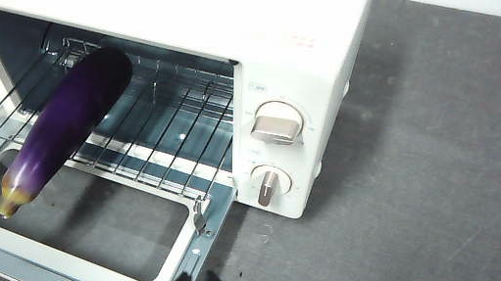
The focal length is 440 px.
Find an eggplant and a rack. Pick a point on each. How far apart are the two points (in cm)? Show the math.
Eggplant: pixel (65, 121), depth ≈ 42.6 cm
Rack: pixel (168, 140), depth ≈ 50.9 cm
Offset across the image ≈ 9.4 cm
Depth offset = 50.9 - 42.6 = 8.3 cm
Straight-line distance = √(offset across the image² + depth offset²) = √(9.4² + 8.3²) = 12.5 cm
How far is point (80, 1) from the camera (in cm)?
35.2
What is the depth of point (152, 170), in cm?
45.7
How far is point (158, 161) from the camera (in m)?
0.46
